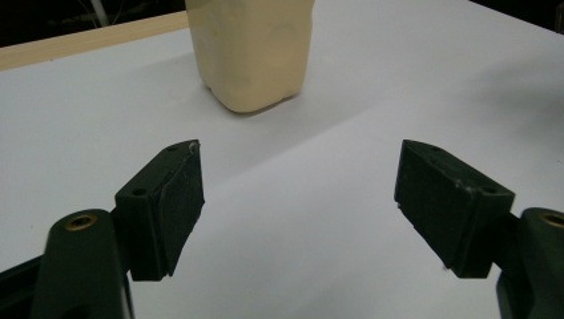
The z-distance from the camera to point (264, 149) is 23.4 centimetres.
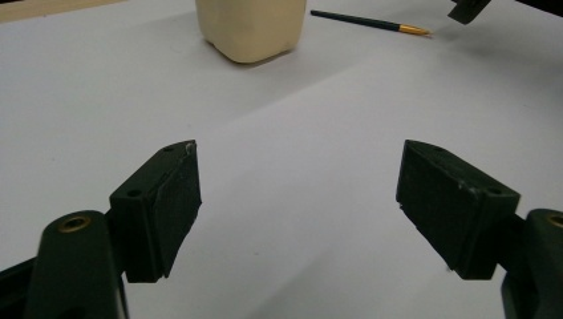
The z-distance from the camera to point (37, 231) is 15.6 centimetres.
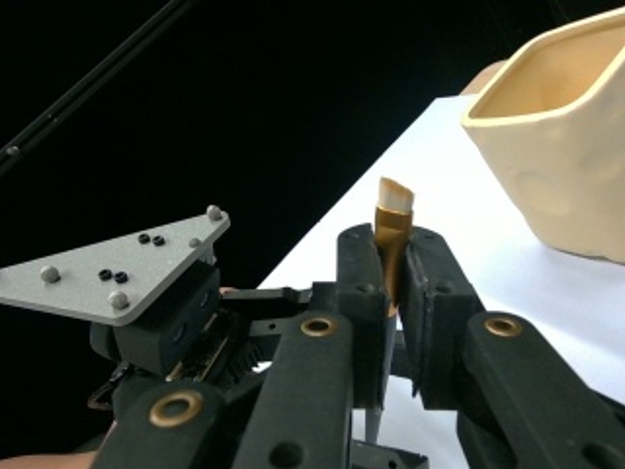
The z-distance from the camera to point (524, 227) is 30.0 centimetres.
